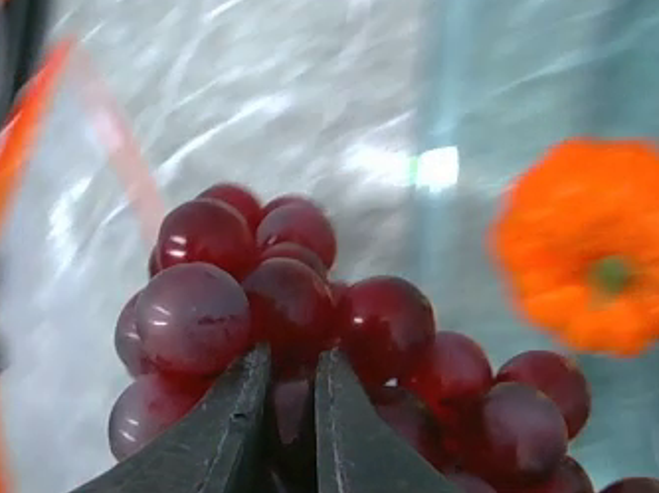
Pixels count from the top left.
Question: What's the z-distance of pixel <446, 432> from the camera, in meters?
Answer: Roughly 0.142 meters from the viewpoint.

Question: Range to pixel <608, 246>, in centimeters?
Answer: Estimated at 25.6 centimeters.

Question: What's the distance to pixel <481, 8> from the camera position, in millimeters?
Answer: The camera is 371 millimeters from pixel <481, 8>.

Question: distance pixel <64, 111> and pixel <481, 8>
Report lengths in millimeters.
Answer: They're about 314 millimeters apart.

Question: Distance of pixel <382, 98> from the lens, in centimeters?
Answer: 39.9 centimeters.

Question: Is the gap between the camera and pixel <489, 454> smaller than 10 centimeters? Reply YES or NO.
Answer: NO.

